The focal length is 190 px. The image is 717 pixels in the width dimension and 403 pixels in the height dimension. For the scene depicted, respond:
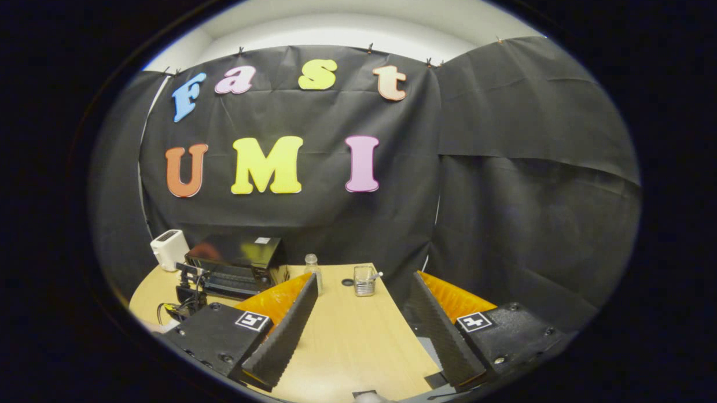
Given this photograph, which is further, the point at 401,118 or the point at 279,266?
the point at 401,118

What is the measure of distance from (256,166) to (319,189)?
332mm

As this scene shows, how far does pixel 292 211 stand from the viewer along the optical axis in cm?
82.5

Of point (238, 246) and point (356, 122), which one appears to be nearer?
point (238, 246)

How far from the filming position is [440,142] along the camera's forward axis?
0.851m

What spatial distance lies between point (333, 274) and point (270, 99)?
0.995 metres

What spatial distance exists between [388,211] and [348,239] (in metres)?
0.254

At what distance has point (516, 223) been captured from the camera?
466 millimetres

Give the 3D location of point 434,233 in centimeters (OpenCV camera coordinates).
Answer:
(40.7, 19.5, 91.4)

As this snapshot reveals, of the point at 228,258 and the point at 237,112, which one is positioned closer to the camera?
the point at 228,258

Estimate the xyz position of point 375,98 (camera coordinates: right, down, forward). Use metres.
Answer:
(0.083, -0.599, 0.810)

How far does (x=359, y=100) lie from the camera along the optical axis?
797 millimetres

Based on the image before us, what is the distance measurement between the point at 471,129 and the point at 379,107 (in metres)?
0.466

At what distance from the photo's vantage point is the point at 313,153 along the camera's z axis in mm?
808

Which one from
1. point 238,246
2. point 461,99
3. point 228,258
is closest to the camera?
point 228,258

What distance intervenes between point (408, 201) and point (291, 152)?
0.634 metres

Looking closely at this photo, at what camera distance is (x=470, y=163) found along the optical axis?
26.54 inches

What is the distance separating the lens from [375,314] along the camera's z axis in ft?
1.625

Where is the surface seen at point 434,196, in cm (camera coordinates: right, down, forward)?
(39.9, -3.2, 90.9)

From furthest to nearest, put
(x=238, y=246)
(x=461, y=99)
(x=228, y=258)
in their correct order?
(x=461, y=99) > (x=238, y=246) > (x=228, y=258)

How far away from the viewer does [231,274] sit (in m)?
0.534

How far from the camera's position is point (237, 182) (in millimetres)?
743

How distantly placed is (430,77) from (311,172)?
962 millimetres
